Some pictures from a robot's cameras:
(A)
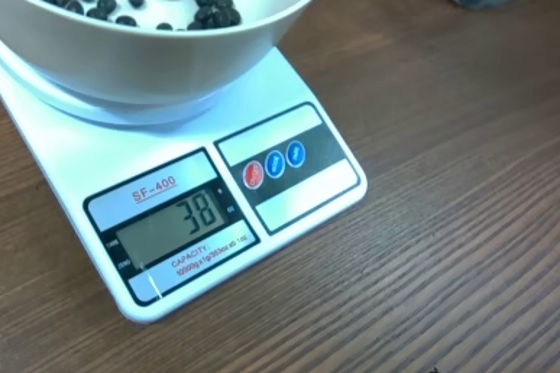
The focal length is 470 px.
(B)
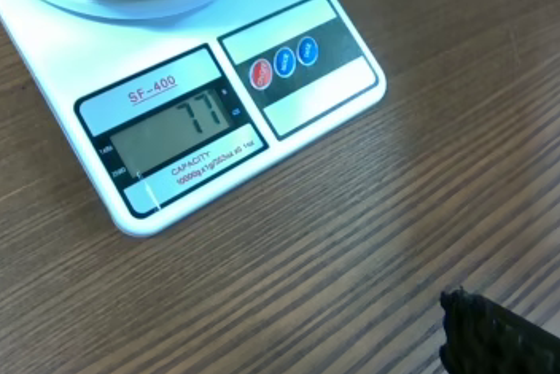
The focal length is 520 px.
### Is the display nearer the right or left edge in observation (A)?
left

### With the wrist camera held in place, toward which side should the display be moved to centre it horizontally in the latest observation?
right

